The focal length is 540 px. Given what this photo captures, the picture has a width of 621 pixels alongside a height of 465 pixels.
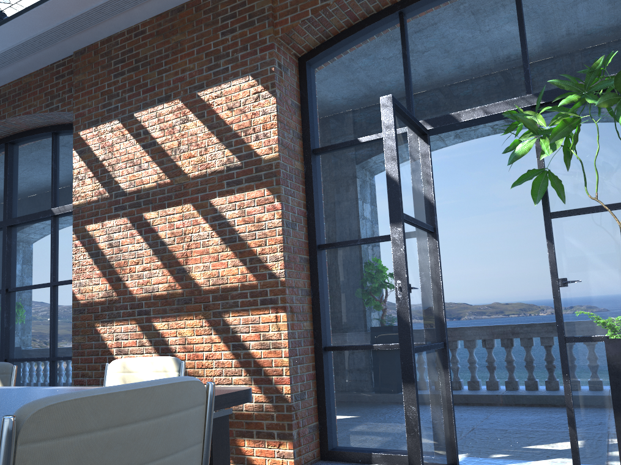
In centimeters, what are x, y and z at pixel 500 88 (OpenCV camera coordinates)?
(137, -104, 396)

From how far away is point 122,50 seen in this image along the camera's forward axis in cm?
531

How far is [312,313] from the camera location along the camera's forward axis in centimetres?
438

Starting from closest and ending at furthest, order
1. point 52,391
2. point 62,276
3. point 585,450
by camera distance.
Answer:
point 52,391 → point 585,450 → point 62,276

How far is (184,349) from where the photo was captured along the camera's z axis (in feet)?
14.7

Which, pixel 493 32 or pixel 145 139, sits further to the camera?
pixel 145 139

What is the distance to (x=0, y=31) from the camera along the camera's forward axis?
17.2 feet

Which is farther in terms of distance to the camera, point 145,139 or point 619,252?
point 145,139

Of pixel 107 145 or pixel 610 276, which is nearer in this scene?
pixel 610 276

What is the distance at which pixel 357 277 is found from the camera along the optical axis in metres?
4.31

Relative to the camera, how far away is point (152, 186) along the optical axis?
4.89m

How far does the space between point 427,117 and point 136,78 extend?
278cm

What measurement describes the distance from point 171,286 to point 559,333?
120 inches

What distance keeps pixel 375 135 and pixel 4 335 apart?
501 cm

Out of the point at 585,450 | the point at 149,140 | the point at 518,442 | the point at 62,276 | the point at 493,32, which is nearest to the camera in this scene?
the point at 585,450

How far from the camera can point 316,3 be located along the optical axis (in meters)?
4.30

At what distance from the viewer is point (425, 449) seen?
128 inches

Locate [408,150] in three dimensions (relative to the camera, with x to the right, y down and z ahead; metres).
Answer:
(0.67, -0.56, 3.74)

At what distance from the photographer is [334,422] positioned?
425 centimetres

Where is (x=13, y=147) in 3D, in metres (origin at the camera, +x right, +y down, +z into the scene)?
(-3.72, -1.06, 6.84)

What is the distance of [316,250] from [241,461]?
174 cm

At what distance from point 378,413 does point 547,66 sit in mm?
2786

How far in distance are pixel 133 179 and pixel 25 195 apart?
2.42 meters
